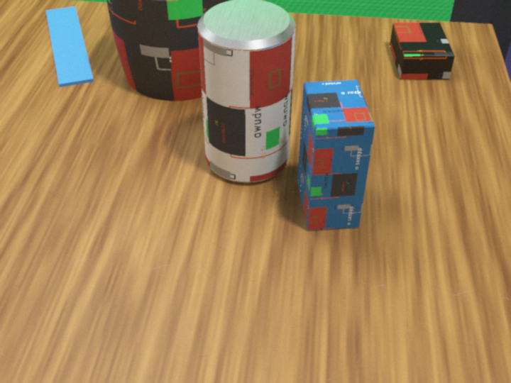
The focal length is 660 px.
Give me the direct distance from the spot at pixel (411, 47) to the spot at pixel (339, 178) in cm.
22.6
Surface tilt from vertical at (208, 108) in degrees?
1
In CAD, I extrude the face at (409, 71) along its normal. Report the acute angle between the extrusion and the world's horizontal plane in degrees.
0
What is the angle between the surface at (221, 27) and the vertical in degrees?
90
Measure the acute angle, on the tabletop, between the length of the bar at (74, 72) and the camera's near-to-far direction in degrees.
18
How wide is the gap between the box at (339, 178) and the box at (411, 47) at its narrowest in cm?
15.3
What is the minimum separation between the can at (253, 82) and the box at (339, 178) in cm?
1.4
